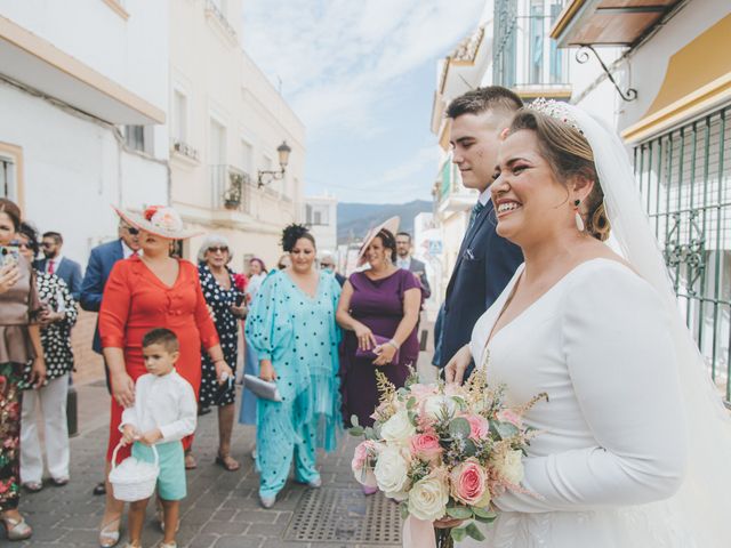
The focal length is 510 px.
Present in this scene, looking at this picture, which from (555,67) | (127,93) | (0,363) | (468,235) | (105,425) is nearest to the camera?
(468,235)

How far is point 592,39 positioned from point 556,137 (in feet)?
13.3

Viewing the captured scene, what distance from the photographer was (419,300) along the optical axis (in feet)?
14.4

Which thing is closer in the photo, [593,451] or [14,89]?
[593,451]

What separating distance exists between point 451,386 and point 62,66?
6.35 m

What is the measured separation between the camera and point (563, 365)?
1.31 m

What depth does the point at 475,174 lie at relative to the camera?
2.53m

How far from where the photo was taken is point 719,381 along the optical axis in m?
3.73

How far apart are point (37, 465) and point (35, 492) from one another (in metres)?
0.21

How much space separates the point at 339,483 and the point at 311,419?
0.68m

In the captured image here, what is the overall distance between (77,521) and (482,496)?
3.58 m

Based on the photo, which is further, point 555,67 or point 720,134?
point 555,67

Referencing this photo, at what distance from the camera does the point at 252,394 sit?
14.8 ft

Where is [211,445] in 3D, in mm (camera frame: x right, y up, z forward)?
(-1581, -1769, 5285)

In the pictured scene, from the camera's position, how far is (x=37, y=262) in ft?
15.5

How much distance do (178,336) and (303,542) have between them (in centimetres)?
165

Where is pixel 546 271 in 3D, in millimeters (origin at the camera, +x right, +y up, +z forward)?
(543, 9, 1541)

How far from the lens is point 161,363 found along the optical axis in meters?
3.23

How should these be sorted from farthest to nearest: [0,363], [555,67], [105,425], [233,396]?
[555,67]
[105,425]
[233,396]
[0,363]

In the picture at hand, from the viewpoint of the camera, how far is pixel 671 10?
13.7 ft

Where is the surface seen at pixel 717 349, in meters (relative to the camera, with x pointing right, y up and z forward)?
(2.76, -0.59, 4.02)

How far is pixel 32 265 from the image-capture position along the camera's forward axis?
4180mm
